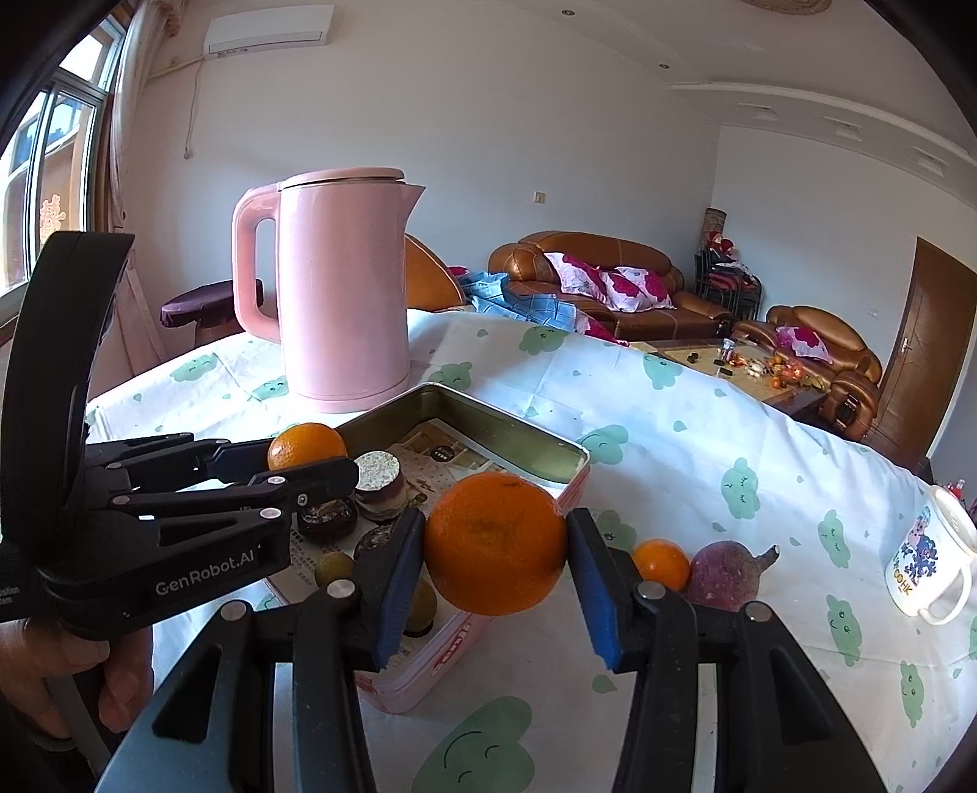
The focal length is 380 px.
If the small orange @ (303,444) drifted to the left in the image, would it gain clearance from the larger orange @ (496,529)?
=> Yes.
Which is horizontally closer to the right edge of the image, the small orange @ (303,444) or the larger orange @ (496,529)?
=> The larger orange.
